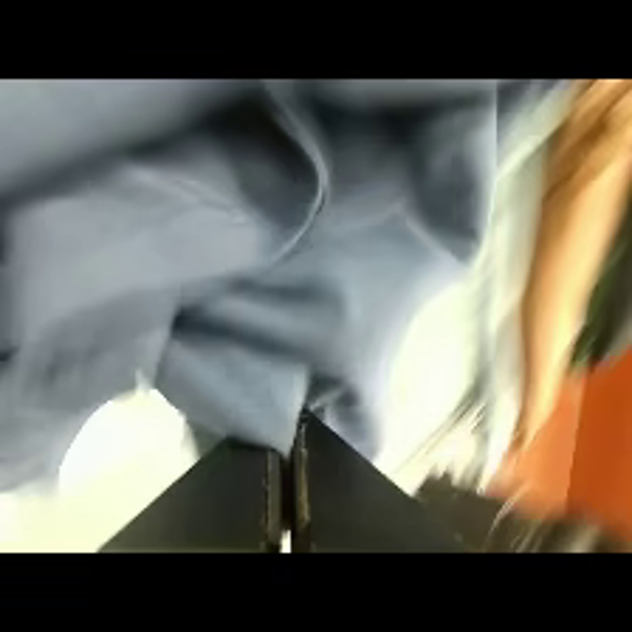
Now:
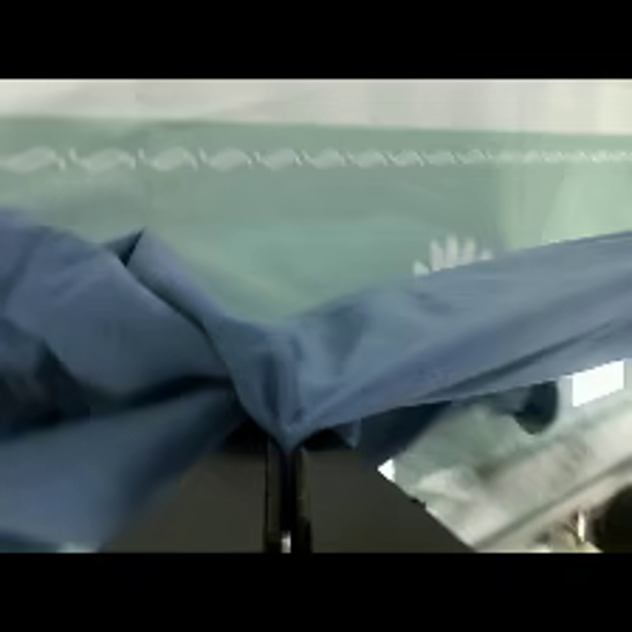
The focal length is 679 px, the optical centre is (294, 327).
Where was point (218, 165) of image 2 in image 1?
out of view
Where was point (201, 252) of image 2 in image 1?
out of view
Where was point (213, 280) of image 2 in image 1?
out of view
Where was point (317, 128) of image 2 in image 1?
out of view
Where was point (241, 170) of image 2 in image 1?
out of view
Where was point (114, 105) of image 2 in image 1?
out of view
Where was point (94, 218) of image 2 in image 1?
out of view
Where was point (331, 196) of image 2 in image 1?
out of view
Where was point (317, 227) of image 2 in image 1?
out of view
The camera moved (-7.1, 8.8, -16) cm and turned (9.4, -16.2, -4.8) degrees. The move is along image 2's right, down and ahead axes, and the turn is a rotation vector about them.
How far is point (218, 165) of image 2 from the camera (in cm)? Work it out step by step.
Same point in image 1: out of view, so can't triangulate
Estimated depth ≈ 37.3 cm
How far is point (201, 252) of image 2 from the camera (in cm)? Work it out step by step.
Same point in image 1: out of view, so can't triangulate
Estimated depth ≈ 37.0 cm
